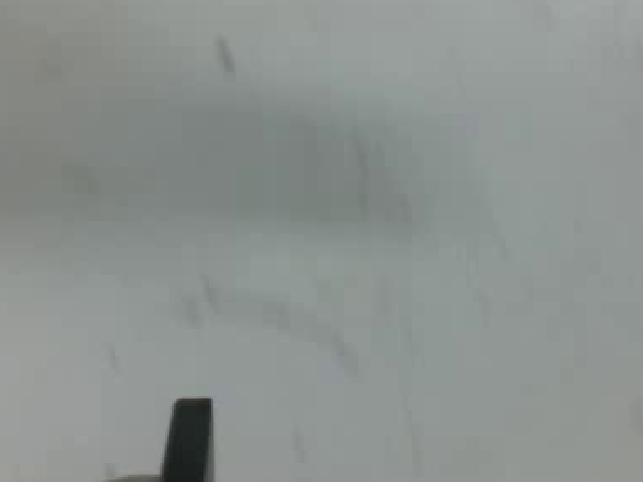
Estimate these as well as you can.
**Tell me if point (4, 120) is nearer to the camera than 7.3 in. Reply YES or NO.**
NO

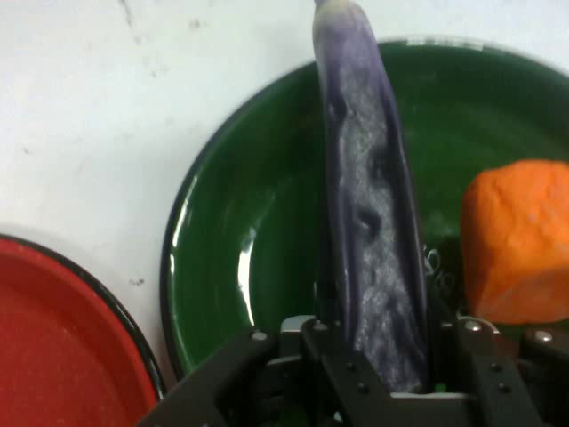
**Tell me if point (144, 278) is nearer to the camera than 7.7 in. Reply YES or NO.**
NO

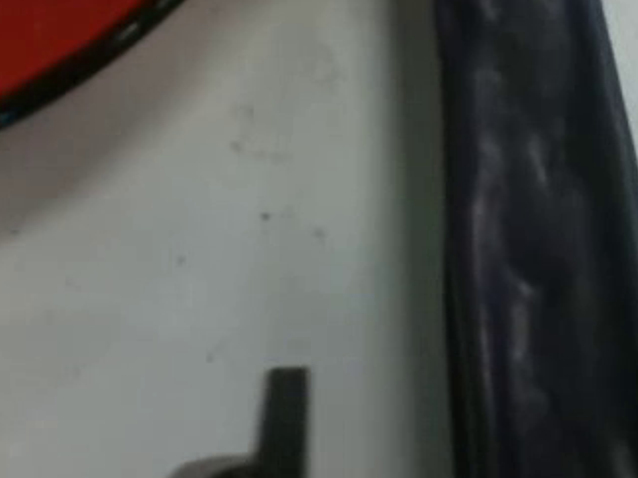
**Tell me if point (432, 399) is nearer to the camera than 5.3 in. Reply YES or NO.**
NO

